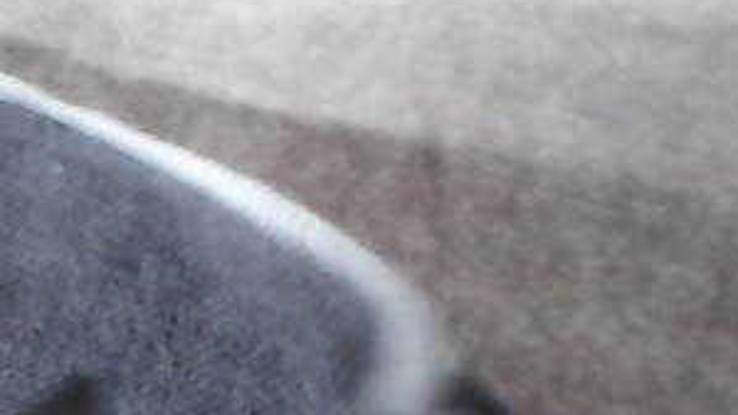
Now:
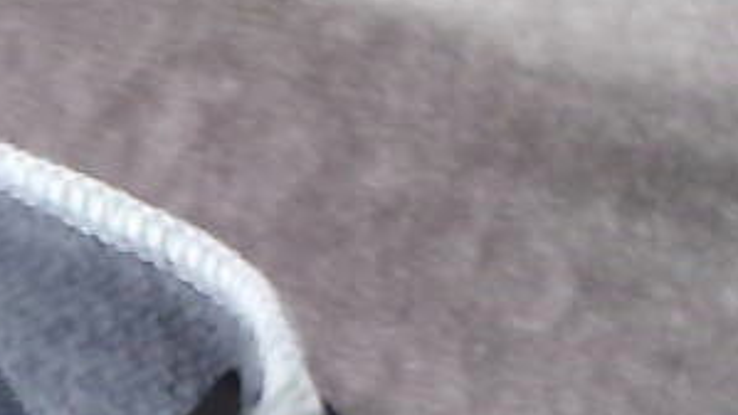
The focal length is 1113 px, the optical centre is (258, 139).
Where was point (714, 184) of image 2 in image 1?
[630, 397]
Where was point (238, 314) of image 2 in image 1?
moved
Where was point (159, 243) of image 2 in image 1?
moved
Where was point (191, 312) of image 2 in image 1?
moved
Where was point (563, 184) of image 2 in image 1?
hidden
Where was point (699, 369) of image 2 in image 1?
out of view
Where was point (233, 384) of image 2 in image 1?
on the gripper
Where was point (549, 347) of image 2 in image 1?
out of view
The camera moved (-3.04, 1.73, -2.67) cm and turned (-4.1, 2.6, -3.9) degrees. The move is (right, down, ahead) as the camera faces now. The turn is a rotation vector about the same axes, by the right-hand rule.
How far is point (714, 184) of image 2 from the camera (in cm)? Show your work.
In image 1: (630, 397)
Lens distortion: small
Without the rotation = (630, 397) rotated by (4.1, -2.6, 3.9) degrees = (555, 334)
Parallax in x = 555 - 714 = -159 px
Pixels from centre = 555 - 258 = 297 px
Depth = (focal length × move right - pixels from centre × move ahead) / parallax = (1113 × (-3.04) - 297 × (-2.67)) / (-159) = (-3383.52 - (-792.99)) / (-159) = -2590.53 / (-159) = 16.3 cm
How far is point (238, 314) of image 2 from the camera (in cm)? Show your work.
In image 1: it moved, so can't triangulate
Depth by eye ≈ 12.4 cm
